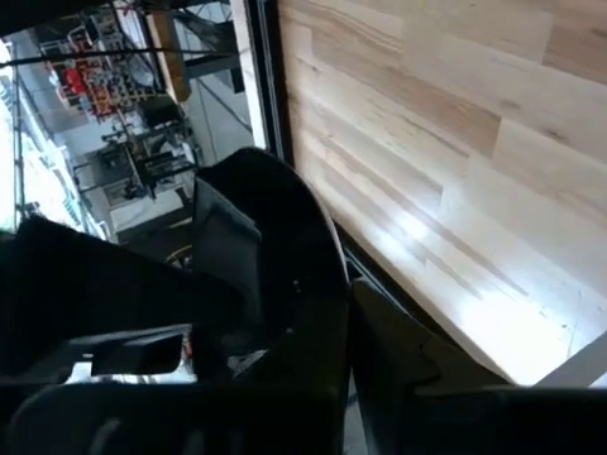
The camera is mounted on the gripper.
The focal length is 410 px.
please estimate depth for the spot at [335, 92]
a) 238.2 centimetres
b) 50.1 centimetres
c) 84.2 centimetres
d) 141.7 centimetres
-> b
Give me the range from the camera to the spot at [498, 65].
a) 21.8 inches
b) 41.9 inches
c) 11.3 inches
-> c
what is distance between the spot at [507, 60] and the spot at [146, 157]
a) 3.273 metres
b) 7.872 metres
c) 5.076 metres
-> c
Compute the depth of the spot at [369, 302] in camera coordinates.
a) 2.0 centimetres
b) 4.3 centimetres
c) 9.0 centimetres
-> c
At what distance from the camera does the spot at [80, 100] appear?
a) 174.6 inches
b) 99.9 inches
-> a
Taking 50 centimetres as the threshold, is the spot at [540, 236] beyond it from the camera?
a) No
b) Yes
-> a
